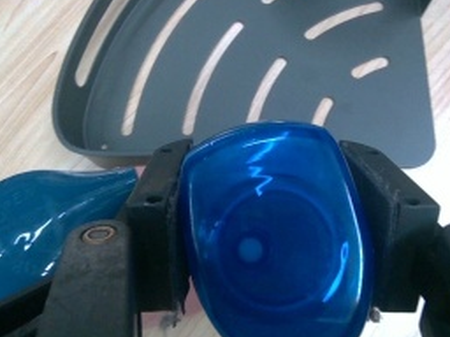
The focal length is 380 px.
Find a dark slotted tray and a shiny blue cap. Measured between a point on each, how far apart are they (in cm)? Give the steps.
Dark slotted tray: at (215, 60), depth ≈ 25.8 cm
Shiny blue cap: at (278, 237), depth ≈ 8.0 cm
Difference in the image plane ≈ 8.6 cm
Depth difference = 25.8 - 8.0 = 17.8 cm
Straight-line distance = √(difference in the image plane² + depth difference²) = √(8.6² + 17.8²) = 19.8 cm
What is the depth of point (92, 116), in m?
0.254
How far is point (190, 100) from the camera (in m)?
0.252
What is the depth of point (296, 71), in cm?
25.0
